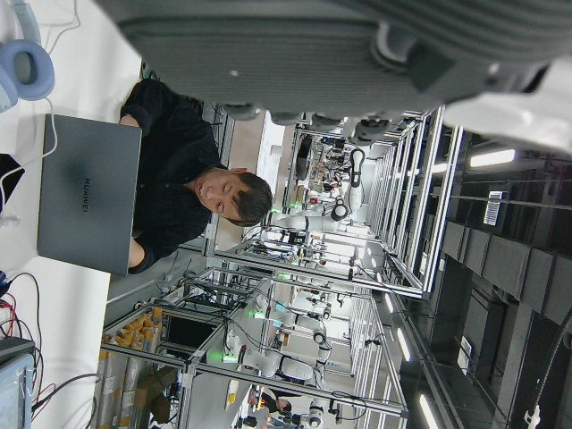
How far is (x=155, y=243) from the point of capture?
1169mm

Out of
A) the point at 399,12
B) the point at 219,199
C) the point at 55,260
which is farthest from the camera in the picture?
the point at 219,199

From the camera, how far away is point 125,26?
0.085 m

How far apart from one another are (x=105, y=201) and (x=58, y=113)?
213 millimetres

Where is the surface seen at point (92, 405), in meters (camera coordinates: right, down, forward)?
(-0.539, 0.533, 1.141)

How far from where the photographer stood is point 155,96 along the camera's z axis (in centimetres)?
110.0

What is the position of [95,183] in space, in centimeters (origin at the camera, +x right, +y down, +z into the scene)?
(-40.8, -6.2, 87.7)

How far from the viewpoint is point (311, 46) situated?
0.083 metres

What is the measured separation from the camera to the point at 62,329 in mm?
995

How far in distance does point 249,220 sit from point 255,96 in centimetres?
109.2

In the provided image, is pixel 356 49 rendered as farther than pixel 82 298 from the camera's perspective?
No

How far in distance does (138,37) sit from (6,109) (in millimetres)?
809

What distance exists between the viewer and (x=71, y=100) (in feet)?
2.974

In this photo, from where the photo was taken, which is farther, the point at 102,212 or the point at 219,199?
the point at 219,199

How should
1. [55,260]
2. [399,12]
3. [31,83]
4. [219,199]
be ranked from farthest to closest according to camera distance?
[219,199] > [55,260] > [31,83] > [399,12]

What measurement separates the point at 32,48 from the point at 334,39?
86.2 cm

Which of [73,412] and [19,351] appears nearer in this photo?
[19,351]

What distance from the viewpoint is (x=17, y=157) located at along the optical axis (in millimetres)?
818

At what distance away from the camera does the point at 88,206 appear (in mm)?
882

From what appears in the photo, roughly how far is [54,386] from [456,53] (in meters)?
1.191

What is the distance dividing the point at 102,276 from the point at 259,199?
1.530 ft

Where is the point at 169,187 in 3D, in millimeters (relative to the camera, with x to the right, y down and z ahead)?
(-344, -74, 1204)

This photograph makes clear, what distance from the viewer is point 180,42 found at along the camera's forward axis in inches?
3.40
